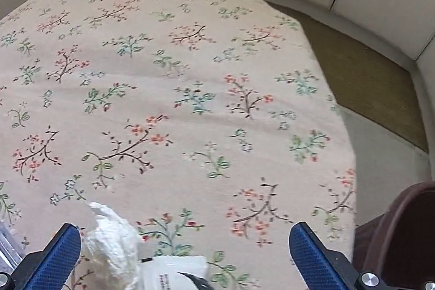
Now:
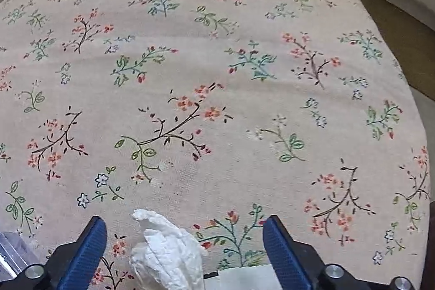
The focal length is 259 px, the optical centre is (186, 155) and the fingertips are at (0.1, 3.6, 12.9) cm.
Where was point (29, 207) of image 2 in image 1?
[11, 203]
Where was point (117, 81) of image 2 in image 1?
[87, 109]
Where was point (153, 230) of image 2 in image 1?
[102, 216]
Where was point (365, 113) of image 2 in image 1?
[289, 140]
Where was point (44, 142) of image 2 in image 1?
[27, 152]
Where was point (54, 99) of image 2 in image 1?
[37, 119]
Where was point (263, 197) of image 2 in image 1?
[192, 203]
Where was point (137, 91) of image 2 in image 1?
[102, 118]
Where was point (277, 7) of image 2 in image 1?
[225, 51]
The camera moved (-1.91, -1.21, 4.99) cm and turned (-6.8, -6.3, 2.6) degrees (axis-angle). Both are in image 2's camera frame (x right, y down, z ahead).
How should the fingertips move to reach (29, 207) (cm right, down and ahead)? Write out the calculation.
Same point in image 1: (11, 203)
Lens distortion: too large to triangulate
Depth by eye: about 15.9 cm
Right of the camera: about -11.3 cm
Down from the camera: about 3.8 cm
Offset = (right, down, depth) - fingertips = (-11.3, 3.8, 15.9) - (0.1, 3.6, 12.9) = (-11.4, 0.2, 3.0) cm
If I closed now, would that point be between the fingertips? no
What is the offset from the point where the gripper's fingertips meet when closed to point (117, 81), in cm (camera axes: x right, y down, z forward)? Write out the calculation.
Same point in image 1: (87, 109)
Lens distortion: small
Without the rotation = (87, 109) rotated by (6.8, 6.3, -2.6) degrees = (114, 83)
Disparity in x = 114 - 117 = -3 px, too small to triangulate
Depth by eye: about 18.7 cm
Right of the camera: about -5.3 cm
Down from the camera: about -5.6 cm
Offset = (right, down, depth) - fingertips = (-5.3, -5.6, 18.7) - (0.1, 3.6, 12.9) = (-5.4, -9.2, 5.8) cm
If I closed now, would that point be between the fingertips? no
